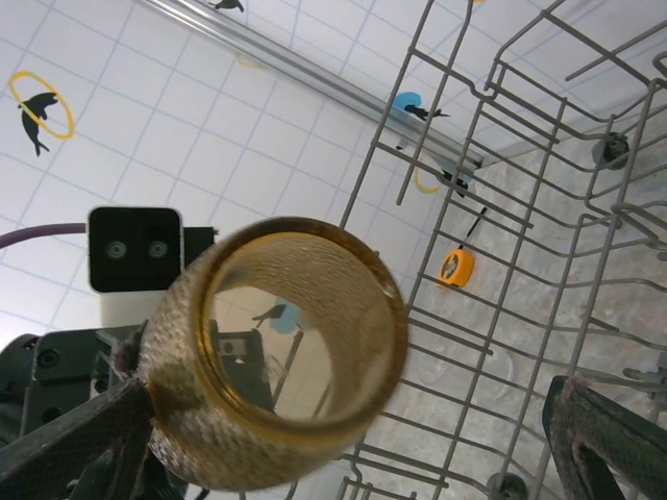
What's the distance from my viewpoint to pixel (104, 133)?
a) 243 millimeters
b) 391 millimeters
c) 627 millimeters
c)
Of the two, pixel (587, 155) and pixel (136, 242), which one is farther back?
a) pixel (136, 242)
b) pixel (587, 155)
b)
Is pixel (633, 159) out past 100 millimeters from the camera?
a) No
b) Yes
b)
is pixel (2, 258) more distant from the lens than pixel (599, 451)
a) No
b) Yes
b)
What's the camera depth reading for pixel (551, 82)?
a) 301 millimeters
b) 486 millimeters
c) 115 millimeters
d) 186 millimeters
b)
